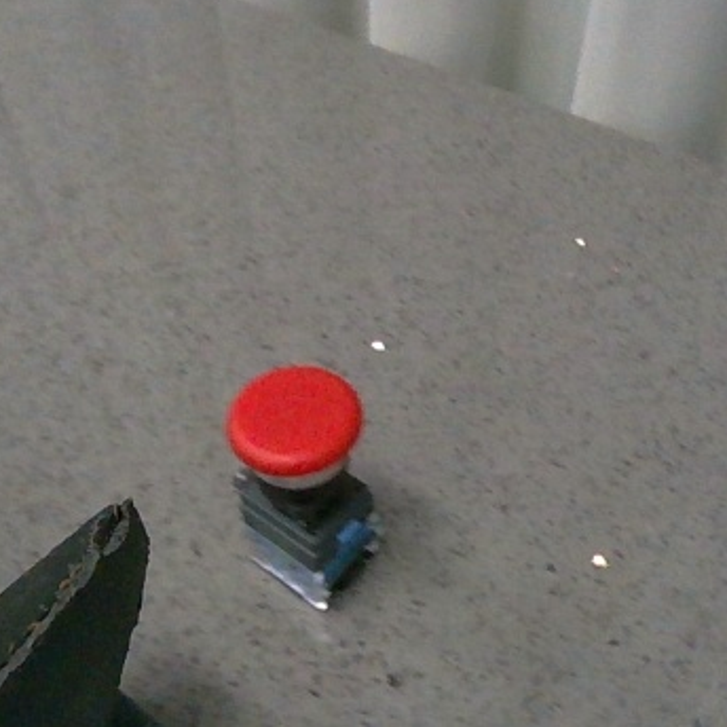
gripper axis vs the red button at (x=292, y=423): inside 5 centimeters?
No.
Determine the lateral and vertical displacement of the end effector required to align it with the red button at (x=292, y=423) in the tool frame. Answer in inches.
Left 1.4 inches, down 2.6 inches.
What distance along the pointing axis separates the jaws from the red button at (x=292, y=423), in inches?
Approximately 4.3 inches.
